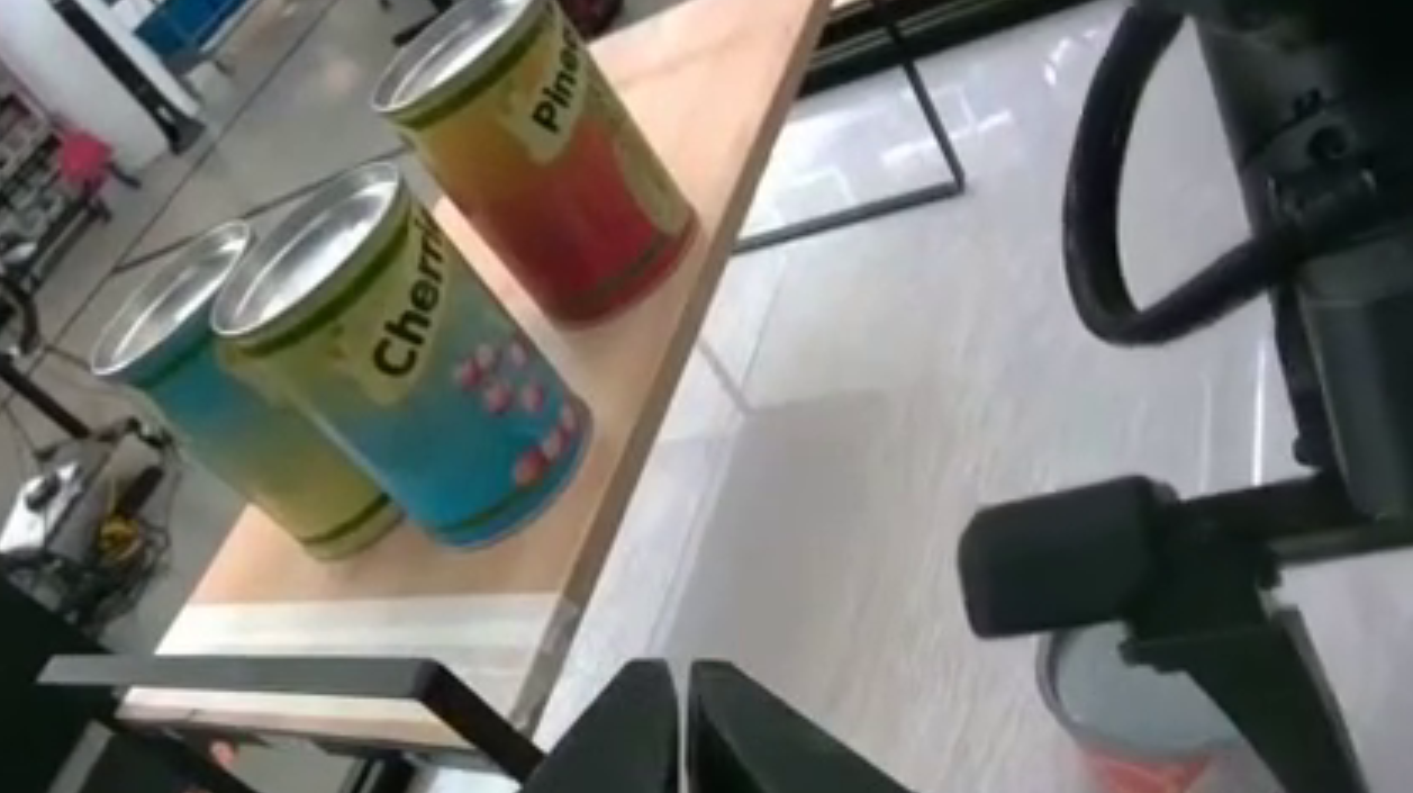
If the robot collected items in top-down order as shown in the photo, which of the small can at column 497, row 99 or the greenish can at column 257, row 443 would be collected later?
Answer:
The greenish can
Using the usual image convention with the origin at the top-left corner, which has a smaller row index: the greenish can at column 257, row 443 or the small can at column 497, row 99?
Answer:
The small can
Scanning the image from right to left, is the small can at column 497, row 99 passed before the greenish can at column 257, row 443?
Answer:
Yes
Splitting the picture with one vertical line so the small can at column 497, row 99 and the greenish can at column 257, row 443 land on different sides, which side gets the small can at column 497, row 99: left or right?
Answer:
Right
